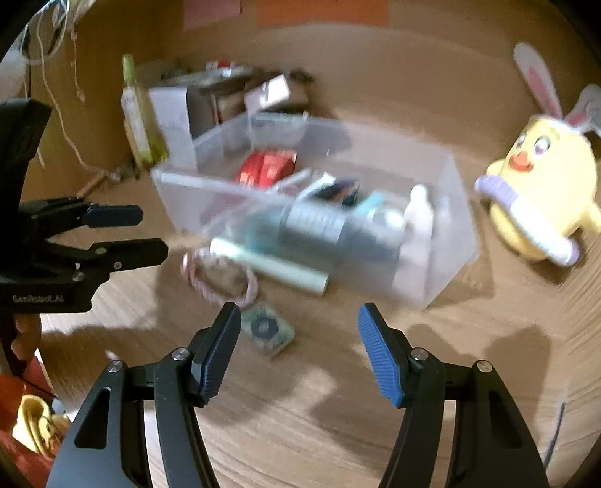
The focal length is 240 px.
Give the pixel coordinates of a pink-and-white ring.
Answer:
(218, 274)

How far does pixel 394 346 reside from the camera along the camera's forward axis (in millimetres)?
76

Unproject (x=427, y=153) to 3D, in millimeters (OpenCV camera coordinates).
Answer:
(139, -99, 218)

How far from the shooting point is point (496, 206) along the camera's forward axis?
0.194m

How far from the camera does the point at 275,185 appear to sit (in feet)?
0.815

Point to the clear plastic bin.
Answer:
(435, 271)

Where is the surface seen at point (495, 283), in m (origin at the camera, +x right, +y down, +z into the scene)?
(0.201, 0.039, 0.177)

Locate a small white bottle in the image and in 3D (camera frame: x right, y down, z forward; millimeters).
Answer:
[418,209], at (125, -36, 224)

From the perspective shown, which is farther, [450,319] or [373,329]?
[450,319]

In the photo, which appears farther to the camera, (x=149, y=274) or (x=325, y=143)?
(x=325, y=143)

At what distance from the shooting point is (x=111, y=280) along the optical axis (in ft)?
0.614

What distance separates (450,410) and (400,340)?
0.105 m

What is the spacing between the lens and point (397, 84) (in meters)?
0.256

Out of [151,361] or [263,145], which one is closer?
[151,361]

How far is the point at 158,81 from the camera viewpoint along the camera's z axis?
12.26 inches

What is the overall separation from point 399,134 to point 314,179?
17.0cm

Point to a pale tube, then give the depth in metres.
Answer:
(272, 269), 0.183 metres

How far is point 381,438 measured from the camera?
0.103 meters

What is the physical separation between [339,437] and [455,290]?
0.156 m

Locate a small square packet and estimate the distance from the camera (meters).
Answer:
(267, 330), 0.148 meters

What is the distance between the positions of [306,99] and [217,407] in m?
0.396

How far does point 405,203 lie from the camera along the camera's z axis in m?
0.258
